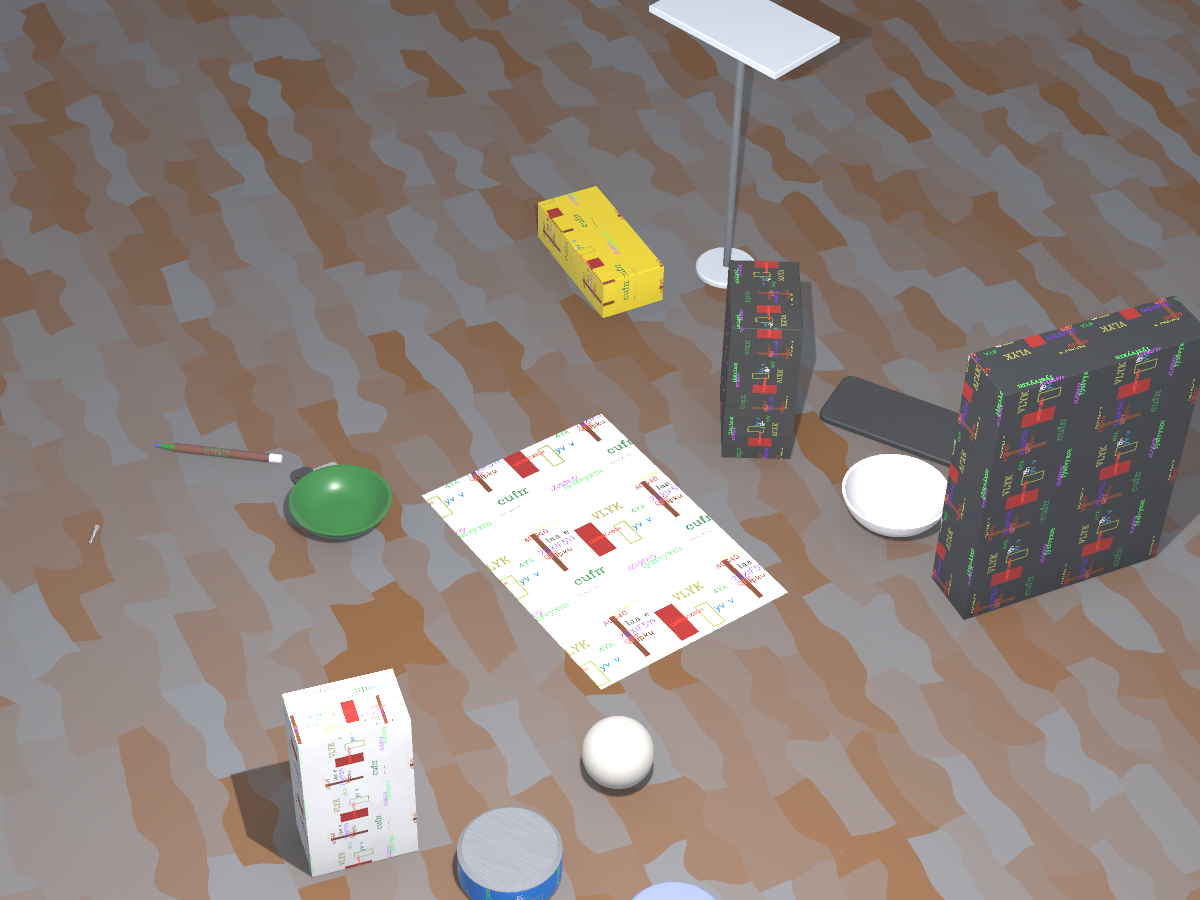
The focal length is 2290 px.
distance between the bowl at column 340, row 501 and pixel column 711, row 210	60 centimeters
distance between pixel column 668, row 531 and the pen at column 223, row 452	44 centimeters
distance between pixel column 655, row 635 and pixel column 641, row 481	20 centimeters
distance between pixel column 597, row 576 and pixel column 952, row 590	32 centimeters
